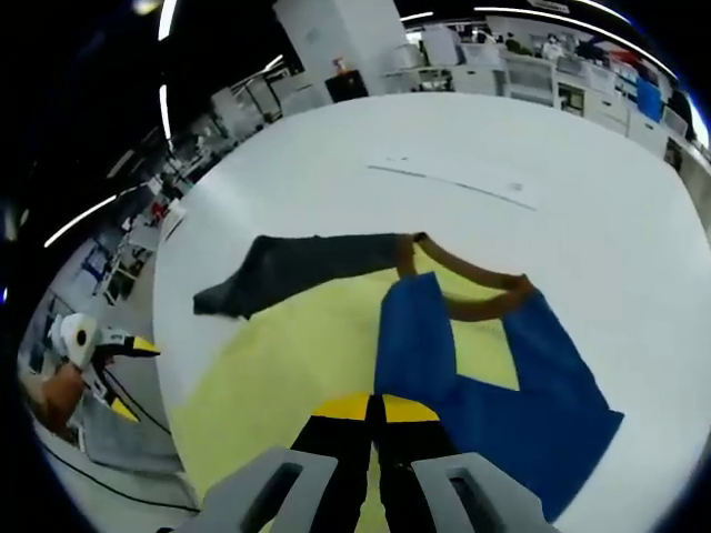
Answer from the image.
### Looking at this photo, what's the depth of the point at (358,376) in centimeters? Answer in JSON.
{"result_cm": 18.5}

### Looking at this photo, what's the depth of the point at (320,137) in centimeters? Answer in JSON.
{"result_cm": 59.4}

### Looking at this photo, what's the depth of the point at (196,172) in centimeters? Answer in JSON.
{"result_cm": 364.7}

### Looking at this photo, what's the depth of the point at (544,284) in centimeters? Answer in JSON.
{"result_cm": 17.0}

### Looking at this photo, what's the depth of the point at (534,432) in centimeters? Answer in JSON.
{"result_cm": 11.1}

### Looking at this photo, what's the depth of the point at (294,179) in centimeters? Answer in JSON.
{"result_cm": 45.8}

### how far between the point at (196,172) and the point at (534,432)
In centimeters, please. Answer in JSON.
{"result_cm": 577.2}

